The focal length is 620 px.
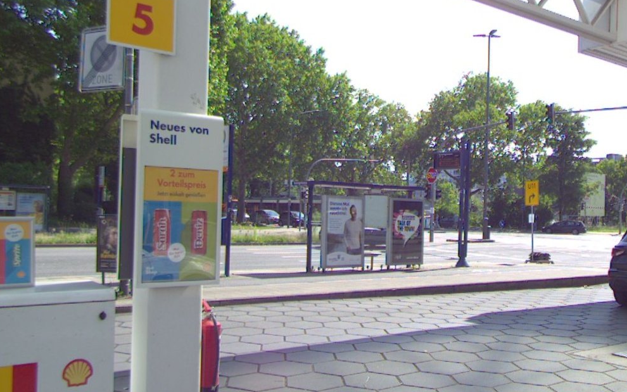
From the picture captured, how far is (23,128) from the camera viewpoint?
44.6 meters

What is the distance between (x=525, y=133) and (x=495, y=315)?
7049 cm

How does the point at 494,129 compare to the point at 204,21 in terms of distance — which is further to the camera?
the point at 494,129

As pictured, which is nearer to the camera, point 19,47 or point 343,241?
point 343,241

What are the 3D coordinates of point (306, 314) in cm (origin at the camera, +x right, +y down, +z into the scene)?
(-8, 154, 839)

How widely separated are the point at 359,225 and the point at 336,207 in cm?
91

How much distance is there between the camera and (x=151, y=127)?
3229 millimetres

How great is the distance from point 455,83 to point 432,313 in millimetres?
73736

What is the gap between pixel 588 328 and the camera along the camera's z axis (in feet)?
25.2

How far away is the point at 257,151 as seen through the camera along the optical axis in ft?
205

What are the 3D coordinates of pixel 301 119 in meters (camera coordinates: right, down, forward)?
(-1.02, -6.91, 59.14)

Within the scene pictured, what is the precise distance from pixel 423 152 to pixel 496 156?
9.26m

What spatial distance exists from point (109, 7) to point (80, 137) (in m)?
40.2

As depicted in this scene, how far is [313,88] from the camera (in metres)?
62.6

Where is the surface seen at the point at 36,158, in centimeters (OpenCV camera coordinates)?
(-1625, -212, 3847)

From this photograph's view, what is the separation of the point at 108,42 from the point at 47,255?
18.2 m

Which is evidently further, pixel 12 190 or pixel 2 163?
pixel 2 163

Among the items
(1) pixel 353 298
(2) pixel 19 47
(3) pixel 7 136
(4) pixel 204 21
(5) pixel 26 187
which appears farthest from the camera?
(3) pixel 7 136

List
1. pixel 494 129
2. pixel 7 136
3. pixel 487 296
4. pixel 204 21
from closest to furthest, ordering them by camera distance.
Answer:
pixel 204 21, pixel 487 296, pixel 7 136, pixel 494 129

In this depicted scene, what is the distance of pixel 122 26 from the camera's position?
3173 millimetres

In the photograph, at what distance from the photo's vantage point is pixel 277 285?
1202 centimetres

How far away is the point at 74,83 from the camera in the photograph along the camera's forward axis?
11.2 m

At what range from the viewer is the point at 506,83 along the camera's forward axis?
7584cm
